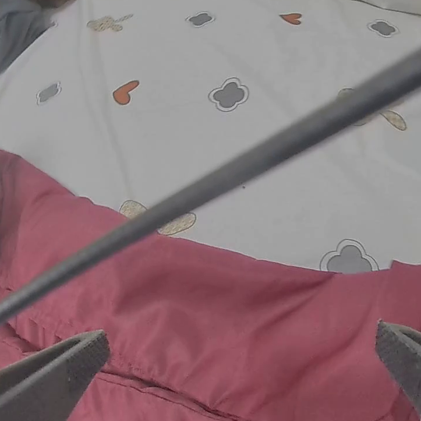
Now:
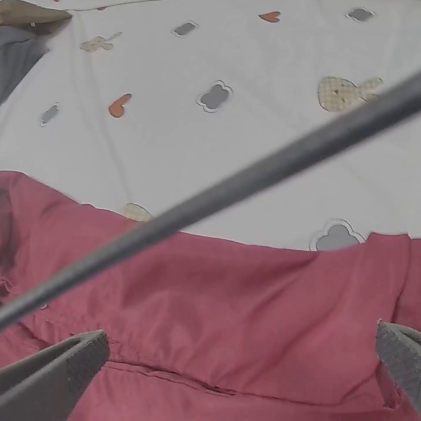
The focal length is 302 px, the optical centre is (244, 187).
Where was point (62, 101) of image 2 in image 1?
[63, 80]
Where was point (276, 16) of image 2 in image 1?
[298, 18]
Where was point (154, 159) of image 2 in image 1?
[159, 154]
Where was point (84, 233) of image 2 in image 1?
[78, 228]
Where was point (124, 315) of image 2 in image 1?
[117, 323]
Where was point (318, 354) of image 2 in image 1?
[333, 387]
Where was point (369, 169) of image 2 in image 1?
[385, 190]
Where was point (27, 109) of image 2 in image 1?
[24, 85]
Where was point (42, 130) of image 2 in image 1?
[39, 109]
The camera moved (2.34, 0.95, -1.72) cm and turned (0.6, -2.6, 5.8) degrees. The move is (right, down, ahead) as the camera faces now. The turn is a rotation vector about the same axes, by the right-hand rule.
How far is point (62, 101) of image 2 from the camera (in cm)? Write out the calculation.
Same point in image 1: (63, 80)
Lens distortion: too large to triangulate
Estimated depth ~ 43.3 cm
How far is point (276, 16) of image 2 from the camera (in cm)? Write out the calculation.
Same point in image 1: (298, 18)
Lens distortion: too large to triangulate
Estimated depth ~ 43.5 cm
